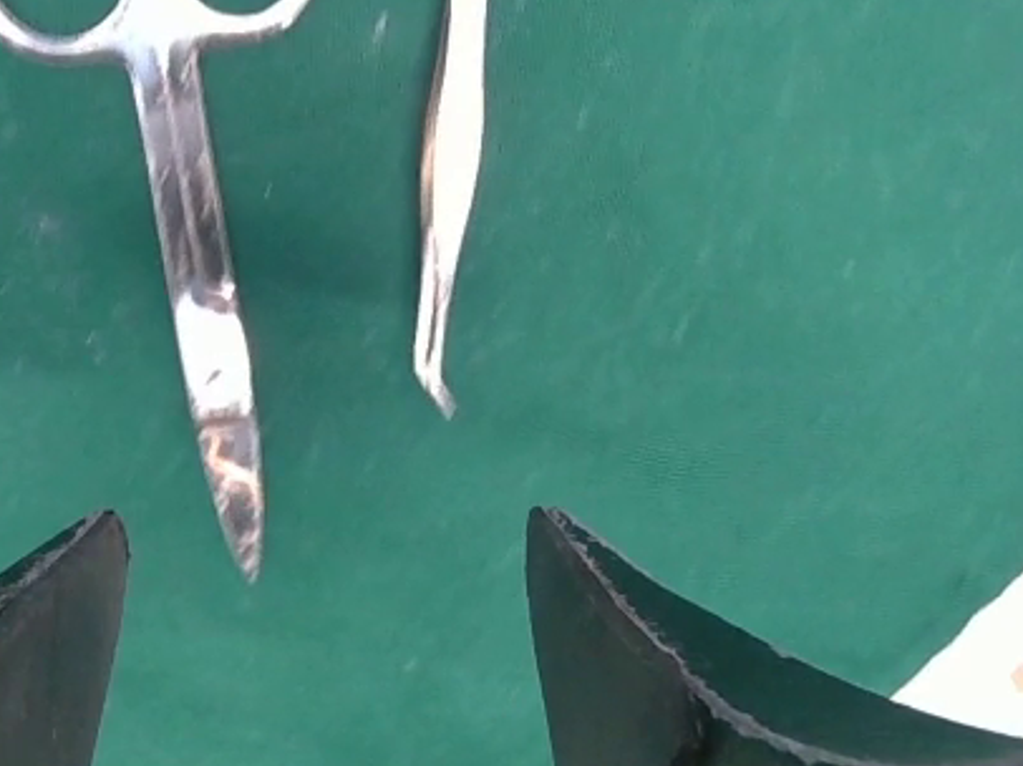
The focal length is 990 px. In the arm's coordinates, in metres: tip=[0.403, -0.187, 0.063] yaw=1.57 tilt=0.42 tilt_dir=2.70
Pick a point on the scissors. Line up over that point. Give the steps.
Scissors: pixel (154, 28)
Where the gripper would land: (291, 385)
Error right in the picture ≈ -0.020 m
Error up in the picture ≈ 0.066 m
Picture right, in the arm's axes = (cos(yaw), sin(yaw)) = (cos(1.57), sin(1.57)) = (0.001, 1.000)
Picture up, in the arm's axes = (-sin(yaw), cos(yaw)) = (-1.000, 0.001)
Move = error right × picture right + error up × picture up = -0.020 × (0.001, 1.000) + 0.066 × (-1.000, 0.001) = (-0.066, -0.020) m
Goal = tip + move = (0.403, -0.187) + (-0.066, -0.020) = (0.337, -0.207) m
Distance to move = √((-0.066)² + (-0.020)²) = 0.069 m
Lined up already (within 0.02 m)? 0.069 ≥ 0.02, so no
